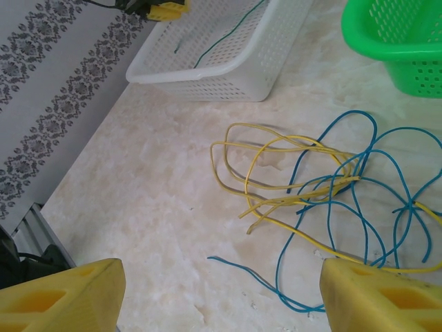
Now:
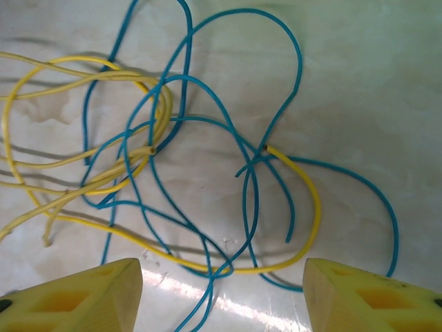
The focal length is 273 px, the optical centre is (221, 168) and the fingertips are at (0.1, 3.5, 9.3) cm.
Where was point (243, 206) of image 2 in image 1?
[393, 231]
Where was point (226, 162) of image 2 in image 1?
[383, 207]
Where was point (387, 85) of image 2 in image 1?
out of view
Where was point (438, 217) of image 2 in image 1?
out of view
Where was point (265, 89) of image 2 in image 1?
[418, 171]
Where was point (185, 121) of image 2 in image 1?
[360, 180]
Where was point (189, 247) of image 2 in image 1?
[347, 253]
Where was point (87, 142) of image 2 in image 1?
[292, 180]
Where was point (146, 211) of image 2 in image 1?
[322, 225]
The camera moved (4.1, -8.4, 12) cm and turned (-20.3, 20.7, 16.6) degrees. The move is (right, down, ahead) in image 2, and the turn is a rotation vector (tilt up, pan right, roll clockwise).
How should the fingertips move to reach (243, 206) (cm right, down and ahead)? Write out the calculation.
Match in image 1: (393, 231)
Lens distortion: small
Without the rotation = (393, 231) rotated by (20.3, -20.7, -16.6) degrees = (274, 100)
Shift in y = 100 - 206 = -106 px
Pixels from centre = 100 - 168 = -68 px
Depth = (focal length * move down - pixels from centre * move ahead) / shift = (273 * (-8.4) - (-68) * 12) / (-106) = (-2293.2 - (-816)) / (-106) = -1477.2 / (-106) = 13.9 cm
Right of the camera = (x - centre x) * depth / focal length = (243 - 221) * 13.9 / 273 = 1.1 cm
Down from the camera = (y - centre y) * depth / focal length = (206 - 168) * 13.9 / 273 = 1.9 cm
Offset = (right, down, depth) - fingertips = (1.1, 1.9, 13.9) - (0.1, 3.5, 9.3) = (1.0, -1.6, 4.6) cm
Would the fingertips close on that exact spot? no
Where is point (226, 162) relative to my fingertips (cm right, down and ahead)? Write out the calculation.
Match in image 1: (383, 207)
Lens distortion: small
Without the rotation = (383, 207) rotated by (20.3, -20.7, -16.6) degrees = (263, 80)
Shift in y = 80 - 162 = -82 px
Pixels from centre = 80 - 168 = -88 px
Depth = (focal length * move down - pixels from centre * move ahead) / shift = (273 * (-8.4) - (-88) * 12) / (-82) = (-2293.2 - (-1056)) / (-82) = -1237.2 / (-82) = 15.1 cm
Right of the camera = (x - centre x) * depth / focal length = (226 - 221) * 15.1 / 273 = 0.3 cm
Down from the camera = (y - centre y) * depth / focal length = (162 - 168) * 15.1 / 273 = -0.3 cm
Offset = (right, down, depth) - fingertips = (0.3, -0.3, 15.1) - (0.1, 3.5, 9.3) = (0.2, -3.8, 5.8) cm
Would the fingertips close on that exact spot? no
